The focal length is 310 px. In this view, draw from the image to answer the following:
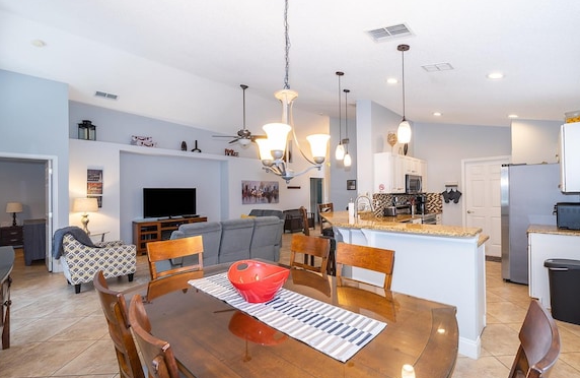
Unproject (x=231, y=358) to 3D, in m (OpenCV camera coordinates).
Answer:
(-0.20, 0.58, 1.04)

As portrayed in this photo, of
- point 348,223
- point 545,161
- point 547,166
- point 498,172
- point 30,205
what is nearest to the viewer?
point 348,223

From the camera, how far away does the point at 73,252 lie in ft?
13.2

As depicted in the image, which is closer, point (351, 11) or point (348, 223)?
point (351, 11)

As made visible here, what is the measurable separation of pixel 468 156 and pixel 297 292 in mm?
5695

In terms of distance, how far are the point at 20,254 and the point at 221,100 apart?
5.57 m

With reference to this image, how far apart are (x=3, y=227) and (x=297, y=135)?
7.36m

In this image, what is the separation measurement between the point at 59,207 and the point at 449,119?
23.0ft

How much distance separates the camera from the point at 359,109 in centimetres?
525

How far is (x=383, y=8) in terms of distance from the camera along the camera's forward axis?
235cm

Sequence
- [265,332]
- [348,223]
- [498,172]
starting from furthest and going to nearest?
[498,172] → [348,223] → [265,332]

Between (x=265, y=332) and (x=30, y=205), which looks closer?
(x=265, y=332)

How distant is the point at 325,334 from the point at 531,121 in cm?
554

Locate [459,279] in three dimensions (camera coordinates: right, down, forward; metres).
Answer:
(1.40, 0.75, 2.45)

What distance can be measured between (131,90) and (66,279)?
340 cm

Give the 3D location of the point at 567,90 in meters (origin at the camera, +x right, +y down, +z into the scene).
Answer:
(3.04, -1.07, 3.29)

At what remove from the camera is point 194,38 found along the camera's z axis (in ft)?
11.7

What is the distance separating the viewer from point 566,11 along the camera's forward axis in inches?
76.7

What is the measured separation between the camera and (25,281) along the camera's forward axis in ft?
15.5

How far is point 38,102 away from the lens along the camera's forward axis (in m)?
4.96

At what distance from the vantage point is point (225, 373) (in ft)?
3.15

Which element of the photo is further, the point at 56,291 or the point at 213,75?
the point at 213,75

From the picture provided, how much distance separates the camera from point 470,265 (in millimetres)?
2389
